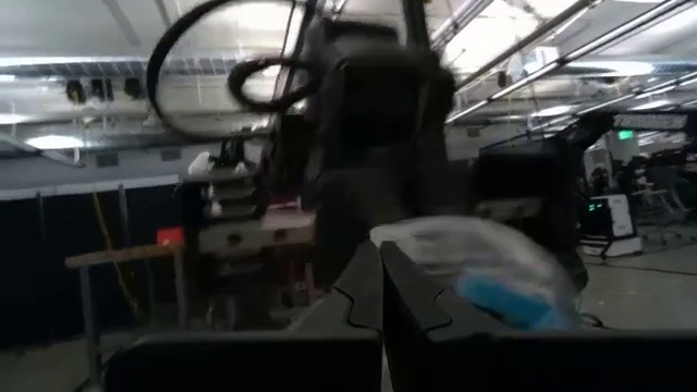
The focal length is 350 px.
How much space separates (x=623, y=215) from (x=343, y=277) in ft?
16.628

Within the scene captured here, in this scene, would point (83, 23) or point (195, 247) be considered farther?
point (83, 23)

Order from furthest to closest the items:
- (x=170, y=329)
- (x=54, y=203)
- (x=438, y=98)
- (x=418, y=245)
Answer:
1. (x=54, y=203)
2. (x=170, y=329)
3. (x=438, y=98)
4. (x=418, y=245)

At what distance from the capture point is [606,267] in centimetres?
376.2

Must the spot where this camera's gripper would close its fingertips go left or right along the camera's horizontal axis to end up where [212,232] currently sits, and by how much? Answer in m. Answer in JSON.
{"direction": "left", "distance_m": 0.070}

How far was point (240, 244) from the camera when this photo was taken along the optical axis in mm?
158

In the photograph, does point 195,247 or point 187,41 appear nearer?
point 195,247

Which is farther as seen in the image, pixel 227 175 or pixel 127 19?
pixel 127 19

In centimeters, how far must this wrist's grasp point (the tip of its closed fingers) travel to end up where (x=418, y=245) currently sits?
1.4

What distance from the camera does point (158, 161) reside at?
15.111 feet

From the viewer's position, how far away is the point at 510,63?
4.274m

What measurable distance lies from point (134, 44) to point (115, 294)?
2.457m

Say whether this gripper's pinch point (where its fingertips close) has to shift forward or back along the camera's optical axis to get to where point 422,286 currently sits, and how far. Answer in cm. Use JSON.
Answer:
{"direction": "back", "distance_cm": 3.4}

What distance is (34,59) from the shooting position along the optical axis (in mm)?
3430

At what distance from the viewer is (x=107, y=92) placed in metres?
4.034

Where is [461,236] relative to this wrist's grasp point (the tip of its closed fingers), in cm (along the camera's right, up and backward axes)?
(2.7, 0.6, -0.9)

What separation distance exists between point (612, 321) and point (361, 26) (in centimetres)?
306.1

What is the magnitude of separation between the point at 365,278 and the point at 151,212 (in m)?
4.740

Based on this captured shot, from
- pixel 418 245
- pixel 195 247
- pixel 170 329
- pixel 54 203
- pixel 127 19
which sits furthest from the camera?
pixel 54 203

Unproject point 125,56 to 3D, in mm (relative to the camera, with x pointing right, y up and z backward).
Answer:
(-2326, 1480, -3608)

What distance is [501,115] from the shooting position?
4991 millimetres

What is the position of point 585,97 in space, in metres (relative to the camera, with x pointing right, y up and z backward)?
(3.301, 1.432, -4.913)

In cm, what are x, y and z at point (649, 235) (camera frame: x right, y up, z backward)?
(365.9, -44.8, -426.9)

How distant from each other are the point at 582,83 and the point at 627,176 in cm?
145.4

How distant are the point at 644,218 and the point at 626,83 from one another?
6.449 ft

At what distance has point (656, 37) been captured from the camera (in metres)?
4.091

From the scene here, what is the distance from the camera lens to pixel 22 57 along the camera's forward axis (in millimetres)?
3451
